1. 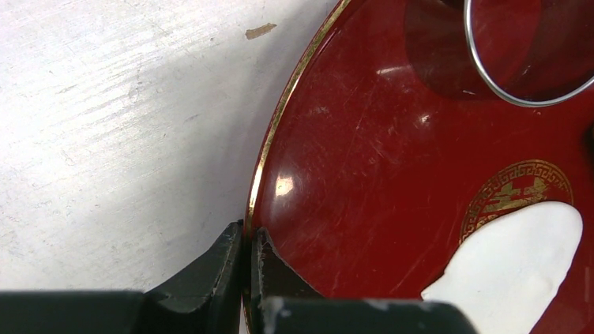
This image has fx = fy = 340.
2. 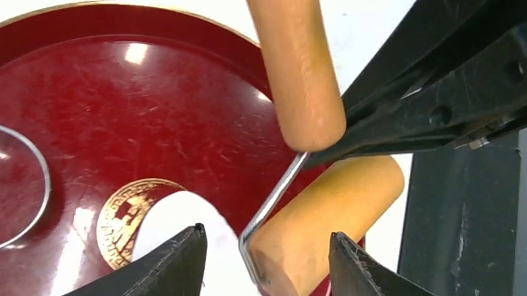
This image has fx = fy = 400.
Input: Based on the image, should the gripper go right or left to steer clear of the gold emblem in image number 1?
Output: left
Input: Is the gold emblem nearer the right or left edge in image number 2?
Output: left
